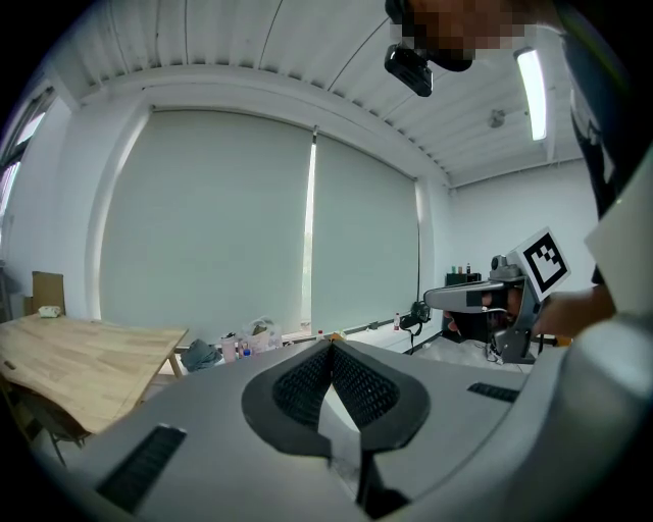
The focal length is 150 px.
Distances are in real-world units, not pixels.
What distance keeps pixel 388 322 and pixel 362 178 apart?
5.827 ft

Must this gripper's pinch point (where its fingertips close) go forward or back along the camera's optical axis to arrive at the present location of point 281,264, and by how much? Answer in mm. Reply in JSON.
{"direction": "forward", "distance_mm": 1122}

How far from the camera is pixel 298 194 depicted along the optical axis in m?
1.308

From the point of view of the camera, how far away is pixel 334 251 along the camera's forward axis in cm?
144.3

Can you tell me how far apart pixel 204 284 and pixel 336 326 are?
46.93 inches

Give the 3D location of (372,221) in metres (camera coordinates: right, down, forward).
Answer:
(0.512, -0.473, 1.688)

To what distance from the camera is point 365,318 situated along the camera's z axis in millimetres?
1617

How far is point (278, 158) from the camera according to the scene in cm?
121.3

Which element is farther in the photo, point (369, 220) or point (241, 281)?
point (369, 220)

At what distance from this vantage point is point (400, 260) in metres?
1.901

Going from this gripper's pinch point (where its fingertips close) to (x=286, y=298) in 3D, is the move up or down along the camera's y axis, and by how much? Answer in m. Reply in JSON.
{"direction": "down", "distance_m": 0.242}

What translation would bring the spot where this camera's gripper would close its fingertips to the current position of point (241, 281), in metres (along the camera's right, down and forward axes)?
(-0.671, 0.091, 0.974)

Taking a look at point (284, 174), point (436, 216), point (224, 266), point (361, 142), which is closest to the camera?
point (224, 266)

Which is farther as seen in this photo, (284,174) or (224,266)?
(284,174)

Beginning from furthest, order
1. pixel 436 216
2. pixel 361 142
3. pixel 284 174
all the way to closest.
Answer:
pixel 436 216 > pixel 361 142 > pixel 284 174

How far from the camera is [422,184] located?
2062 millimetres

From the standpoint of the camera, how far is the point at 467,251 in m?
2.156

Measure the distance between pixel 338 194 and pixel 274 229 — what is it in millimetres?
739

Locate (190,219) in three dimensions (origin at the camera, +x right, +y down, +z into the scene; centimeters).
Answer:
(-102.3, -32.3, 89.7)

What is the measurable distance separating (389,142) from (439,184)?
1.344 meters

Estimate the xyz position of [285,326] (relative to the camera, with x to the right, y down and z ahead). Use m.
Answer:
(-0.365, 0.545, 1.233)

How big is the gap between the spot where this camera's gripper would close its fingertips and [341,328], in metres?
1.489

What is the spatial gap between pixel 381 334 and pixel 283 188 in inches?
69.54

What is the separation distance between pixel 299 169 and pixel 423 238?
1.936 m

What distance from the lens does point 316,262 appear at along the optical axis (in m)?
1.357

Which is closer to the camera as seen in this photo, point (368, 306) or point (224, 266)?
point (224, 266)

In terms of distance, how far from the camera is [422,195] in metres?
2.077
